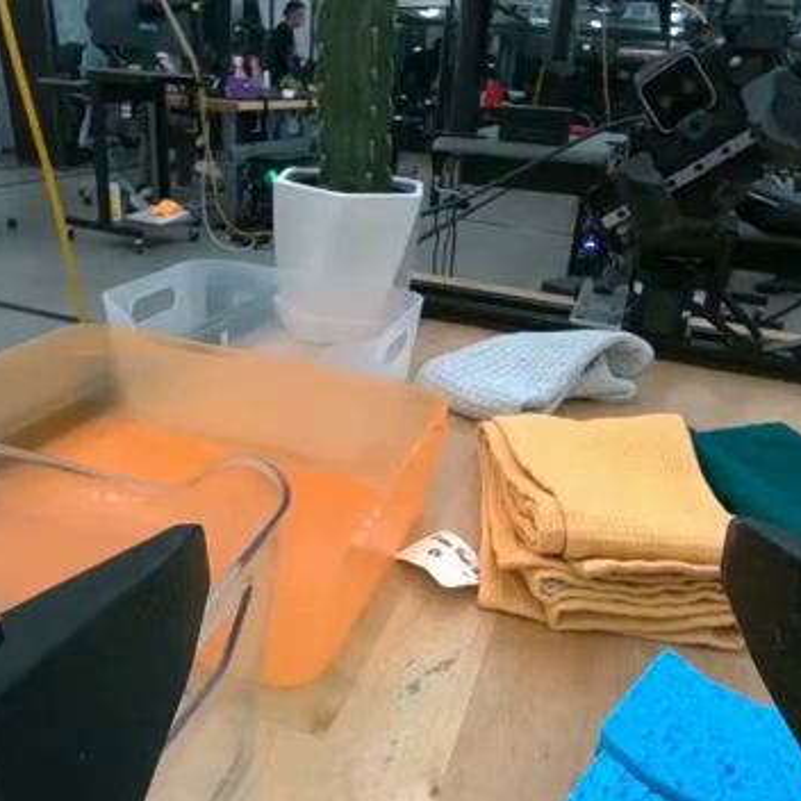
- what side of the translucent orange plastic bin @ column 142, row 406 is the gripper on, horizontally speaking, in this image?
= right
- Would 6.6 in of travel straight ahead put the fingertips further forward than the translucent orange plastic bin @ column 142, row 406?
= Nope
